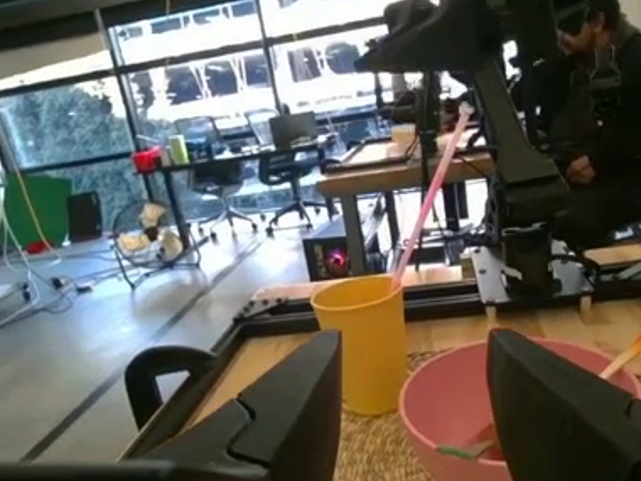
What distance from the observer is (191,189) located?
4.707 m

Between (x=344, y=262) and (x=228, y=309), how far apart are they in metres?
1.085

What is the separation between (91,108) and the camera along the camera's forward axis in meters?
4.957

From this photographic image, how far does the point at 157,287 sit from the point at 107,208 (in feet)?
4.288

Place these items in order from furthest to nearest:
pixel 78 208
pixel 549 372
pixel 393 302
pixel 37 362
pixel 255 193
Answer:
pixel 78 208 > pixel 255 193 > pixel 37 362 > pixel 393 302 > pixel 549 372

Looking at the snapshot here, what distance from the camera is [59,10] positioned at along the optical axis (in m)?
4.860

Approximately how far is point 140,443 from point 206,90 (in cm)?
455.1

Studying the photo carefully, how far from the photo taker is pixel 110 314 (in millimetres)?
3762

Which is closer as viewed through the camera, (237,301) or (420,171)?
(420,171)

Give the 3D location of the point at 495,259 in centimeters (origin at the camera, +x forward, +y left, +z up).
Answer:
(72.3, -23.7, -2.5)

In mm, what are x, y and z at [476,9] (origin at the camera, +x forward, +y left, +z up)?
(386, -112, 165)

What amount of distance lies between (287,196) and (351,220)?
2659mm

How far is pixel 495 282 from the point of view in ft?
2.184

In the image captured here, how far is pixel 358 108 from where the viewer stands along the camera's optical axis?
174.49 inches

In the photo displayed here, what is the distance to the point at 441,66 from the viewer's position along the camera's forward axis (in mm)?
412

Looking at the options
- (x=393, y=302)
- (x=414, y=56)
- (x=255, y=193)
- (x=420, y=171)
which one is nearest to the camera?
(x=414, y=56)

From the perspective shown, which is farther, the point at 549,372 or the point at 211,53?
the point at 211,53

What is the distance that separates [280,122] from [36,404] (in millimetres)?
2528

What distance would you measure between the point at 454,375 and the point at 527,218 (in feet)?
0.914

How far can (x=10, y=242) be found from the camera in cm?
499.7

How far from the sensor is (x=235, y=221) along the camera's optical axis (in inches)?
188.06

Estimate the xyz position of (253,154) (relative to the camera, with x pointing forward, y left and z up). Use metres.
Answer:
(4.287, 0.500, 0.657)

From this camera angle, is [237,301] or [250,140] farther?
[250,140]
